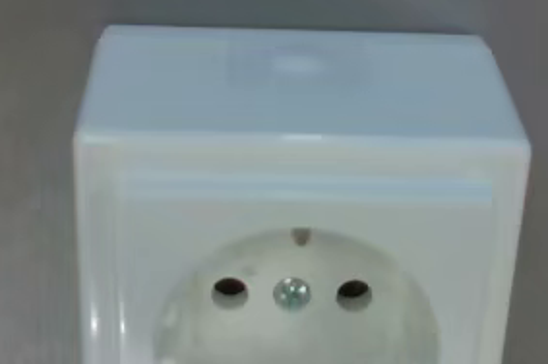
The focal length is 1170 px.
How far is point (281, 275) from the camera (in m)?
0.18
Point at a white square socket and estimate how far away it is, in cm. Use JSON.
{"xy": [303, 200], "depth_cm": 15.3}
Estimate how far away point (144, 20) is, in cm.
19.2
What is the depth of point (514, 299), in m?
0.22
